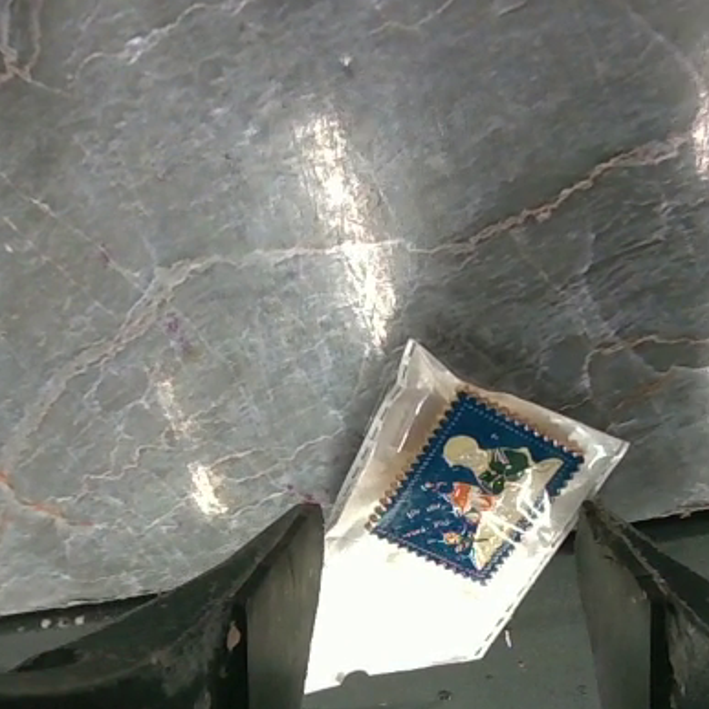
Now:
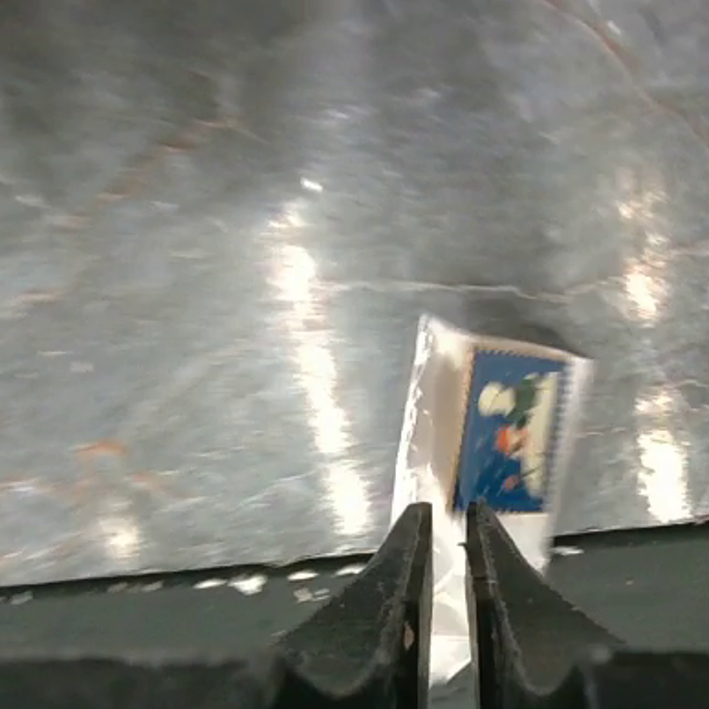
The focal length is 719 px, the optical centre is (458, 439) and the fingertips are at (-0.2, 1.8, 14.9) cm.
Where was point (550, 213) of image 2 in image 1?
[429, 134]
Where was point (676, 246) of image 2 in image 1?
[606, 156]
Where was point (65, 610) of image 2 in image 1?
out of view
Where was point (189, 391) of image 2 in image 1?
[60, 406]
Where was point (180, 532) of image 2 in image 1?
[93, 561]
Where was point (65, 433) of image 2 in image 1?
out of view
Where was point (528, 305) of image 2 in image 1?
[424, 261]
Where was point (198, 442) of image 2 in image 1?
[85, 463]
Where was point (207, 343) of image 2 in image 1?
[64, 350]
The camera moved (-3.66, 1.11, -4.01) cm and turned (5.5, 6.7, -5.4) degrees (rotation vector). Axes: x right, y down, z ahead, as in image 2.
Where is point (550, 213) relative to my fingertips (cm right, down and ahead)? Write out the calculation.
In image 1: (429, 134)
Lens distortion: small
With the camera's turn undone = (429, 134) rotated by (-5.5, -6.7, 5.4) degrees = (372, 205)
Parallax in x = 372 - 550 = -178 px
Pixels from centre = 372 - 458 = -86 px
Depth = (focal length · move right - pixels from centre · move ahead) / parallax = (719 · (-3.66) - (-86) · (-4.01)) / (-178) = (-2631.54 - 344.86) / (-178) = -2976.4 / (-178) = 16.7 cm
Right of the camera = (x - centre x) · depth / focal length = (550 - 458) · 16.7 / 719 = 2.1 cm
Down from the camera = (y - centre y) · depth / focal length = (213 - 439) · 16.7 / 719 = -5.2 cm
From the fingertips = (right, down, depth) - fingertips = (2.1, -5.2, 16.7) - (-0.2, 1.8, 14.9) = (2.3, -7.0, 1.8) cm
Between the fingers? no
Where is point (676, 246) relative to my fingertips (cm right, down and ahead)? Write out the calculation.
In image 1: (606, 156)
Lens distortion: small
With the camera's turn undone = (606, 156) rotated by (-5.5, -6.7, 5.4) degrees = (538, 248)
Parallax in x = 538 - 676 = -138 px
Pixels from centre = 538 - 458 = 80 px
Depth = (focal length · move right - pixels from centre · move ahead) / parallax = (719 · (-3.66) - 80 · (-4.01)) / (-138) = (-2631.54 - (-320.8)) / (-138) = -2310.74 / (-138) = 16.7 cm
Right of the camera = (x - centre x) · depth / focal length = (676 - 458) · 16.7 / 719 = 5.1 cm
Down from the camera = (y - centre y) · depth / focal length = (246 - 439) · 16.7 / 719 = -4.5 cm
From the fingertips = (right, down, depth) - fingertips = (5.1, -4.5, 16.7) - (-0.2, 1.8, 14.9) = (5.3, -6.3, 1.8) cm
Between the fingers? no
